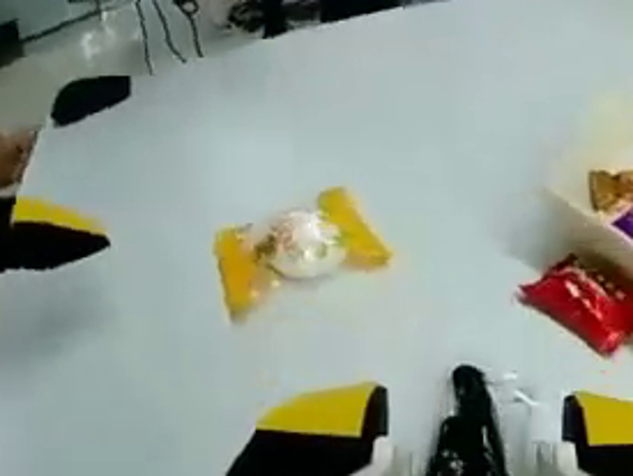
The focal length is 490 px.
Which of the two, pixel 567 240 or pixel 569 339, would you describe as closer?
pixel 569 339

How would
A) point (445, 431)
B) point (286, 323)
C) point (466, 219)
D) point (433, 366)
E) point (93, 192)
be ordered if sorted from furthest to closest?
point (93, 192), point (466, 219), point (286, 323), point (433, 366), point (445, 431)

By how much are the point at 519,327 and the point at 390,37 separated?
1.398 feet

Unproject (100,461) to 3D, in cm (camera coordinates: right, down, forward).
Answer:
(-8.6, 8.3, 15.6)

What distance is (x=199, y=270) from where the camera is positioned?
0.235m

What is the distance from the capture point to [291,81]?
0.433 meters

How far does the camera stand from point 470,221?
8.84 inches

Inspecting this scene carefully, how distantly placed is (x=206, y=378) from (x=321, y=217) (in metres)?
0.086

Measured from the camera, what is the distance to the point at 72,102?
46.4cm

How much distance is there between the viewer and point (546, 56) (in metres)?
0.395

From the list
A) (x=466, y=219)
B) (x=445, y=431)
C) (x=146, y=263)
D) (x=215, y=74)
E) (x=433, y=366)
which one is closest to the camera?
(x=445, y=431)

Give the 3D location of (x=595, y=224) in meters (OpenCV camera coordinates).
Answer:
(0.099, -0.003, 0.155)

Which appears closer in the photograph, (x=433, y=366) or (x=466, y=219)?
(x=433, y=366)

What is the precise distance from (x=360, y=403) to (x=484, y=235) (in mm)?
137

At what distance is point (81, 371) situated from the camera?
19.4 cm

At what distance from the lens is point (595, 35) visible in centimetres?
43.6

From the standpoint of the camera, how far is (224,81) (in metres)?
0.473

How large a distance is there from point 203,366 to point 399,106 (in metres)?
0.244

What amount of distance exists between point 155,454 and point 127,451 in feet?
0.041

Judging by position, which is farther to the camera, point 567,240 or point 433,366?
point 567,240

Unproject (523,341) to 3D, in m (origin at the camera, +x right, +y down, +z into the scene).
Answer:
(0.073, 0.039, 0.162)

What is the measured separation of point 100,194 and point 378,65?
275 millimetres

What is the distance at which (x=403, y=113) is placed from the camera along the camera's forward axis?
33.5 centimetres
